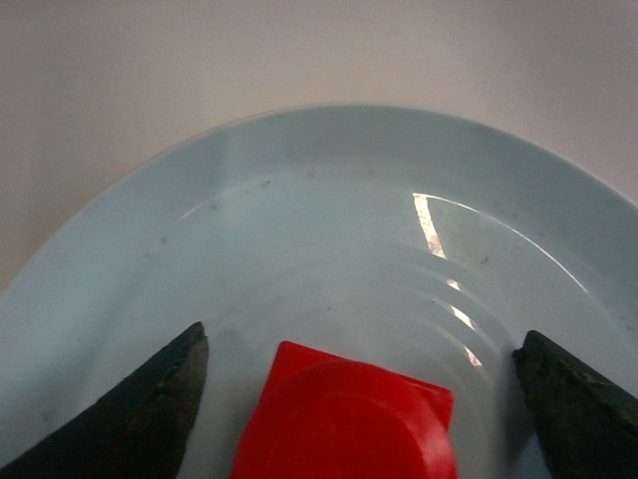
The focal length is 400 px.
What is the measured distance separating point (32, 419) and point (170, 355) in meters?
0.05

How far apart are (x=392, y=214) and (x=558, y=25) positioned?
0.401ft

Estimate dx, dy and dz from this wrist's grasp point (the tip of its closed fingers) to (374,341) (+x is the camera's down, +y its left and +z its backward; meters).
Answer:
(0.002, -0.004, -0.007)

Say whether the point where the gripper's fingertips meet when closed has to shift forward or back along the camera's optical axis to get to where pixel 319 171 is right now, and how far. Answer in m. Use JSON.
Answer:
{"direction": "forward", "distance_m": 0.028}

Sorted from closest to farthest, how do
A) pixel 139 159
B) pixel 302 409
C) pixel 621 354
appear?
pixel 302 409, pixel 621 354, pixel 139 159

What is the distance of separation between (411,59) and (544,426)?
0.14 metres

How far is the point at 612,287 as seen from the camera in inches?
4.36

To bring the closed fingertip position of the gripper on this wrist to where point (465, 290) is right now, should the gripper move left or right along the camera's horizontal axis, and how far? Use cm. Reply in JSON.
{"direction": "right", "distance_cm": 3.0}

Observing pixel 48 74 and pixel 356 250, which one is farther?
pixel 48 74

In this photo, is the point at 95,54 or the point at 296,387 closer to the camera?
the point at 296,387

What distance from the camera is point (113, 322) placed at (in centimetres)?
11.0

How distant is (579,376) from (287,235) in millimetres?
81

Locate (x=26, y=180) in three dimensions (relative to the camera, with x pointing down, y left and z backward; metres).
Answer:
(-0.023, 0.102, -0.135)

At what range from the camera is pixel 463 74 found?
154 millimetres

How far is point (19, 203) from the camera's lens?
0.13 metres

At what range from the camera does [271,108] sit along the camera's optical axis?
0.14 metres

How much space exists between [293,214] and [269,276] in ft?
0.07

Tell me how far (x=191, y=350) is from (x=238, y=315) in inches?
1.04

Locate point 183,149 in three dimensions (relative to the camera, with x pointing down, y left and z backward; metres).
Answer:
(-0.029, 0.041, -0.115)

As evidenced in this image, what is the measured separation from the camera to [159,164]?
0.11 m

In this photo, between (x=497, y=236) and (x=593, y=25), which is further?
(x=593, y=25)

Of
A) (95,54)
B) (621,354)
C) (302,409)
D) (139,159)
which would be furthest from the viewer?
(95,54)

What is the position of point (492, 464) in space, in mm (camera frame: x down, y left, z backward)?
(51, -39, -94)

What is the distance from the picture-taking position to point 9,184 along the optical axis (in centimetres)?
13.4

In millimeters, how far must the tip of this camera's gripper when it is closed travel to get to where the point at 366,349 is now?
8

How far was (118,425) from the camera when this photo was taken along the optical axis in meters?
0.07

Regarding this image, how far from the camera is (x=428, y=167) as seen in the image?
12.7 cm
